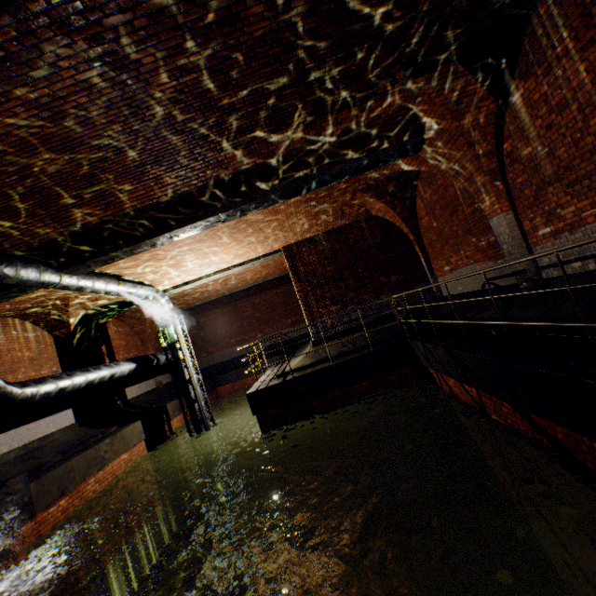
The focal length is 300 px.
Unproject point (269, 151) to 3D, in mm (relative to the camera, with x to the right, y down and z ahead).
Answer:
(-532, -2747, 5582)

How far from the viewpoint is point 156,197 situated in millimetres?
5785

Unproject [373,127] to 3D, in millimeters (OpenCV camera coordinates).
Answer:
(1485, -3344, 5832)

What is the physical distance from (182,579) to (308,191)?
11923 millimetres

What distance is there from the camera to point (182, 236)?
278 inches

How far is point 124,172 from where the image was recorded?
4.98m

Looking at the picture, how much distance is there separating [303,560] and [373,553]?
1.92m

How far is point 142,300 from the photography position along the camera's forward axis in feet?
38.5

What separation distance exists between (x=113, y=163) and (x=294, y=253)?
7.28 meters

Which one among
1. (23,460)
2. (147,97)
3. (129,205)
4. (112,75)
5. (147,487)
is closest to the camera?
(112,75)

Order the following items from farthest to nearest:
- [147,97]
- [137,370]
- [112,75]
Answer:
[137,370] > [147,97] > [112,75]

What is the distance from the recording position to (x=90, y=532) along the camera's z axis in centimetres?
781

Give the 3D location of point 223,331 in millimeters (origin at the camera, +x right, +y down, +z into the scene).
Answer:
(-5338, 2451, 21484)

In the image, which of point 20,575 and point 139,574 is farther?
point 139,574

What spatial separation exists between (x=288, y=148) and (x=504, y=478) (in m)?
7.46

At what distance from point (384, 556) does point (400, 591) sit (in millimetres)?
794

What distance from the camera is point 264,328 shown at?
70.0 ft

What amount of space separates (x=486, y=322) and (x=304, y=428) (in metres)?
6.14

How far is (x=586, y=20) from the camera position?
390cm

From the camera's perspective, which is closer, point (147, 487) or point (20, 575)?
point (20, 575)

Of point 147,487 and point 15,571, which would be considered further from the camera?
point 147,487

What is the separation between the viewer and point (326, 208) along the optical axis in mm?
9852

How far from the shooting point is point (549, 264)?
5766mm
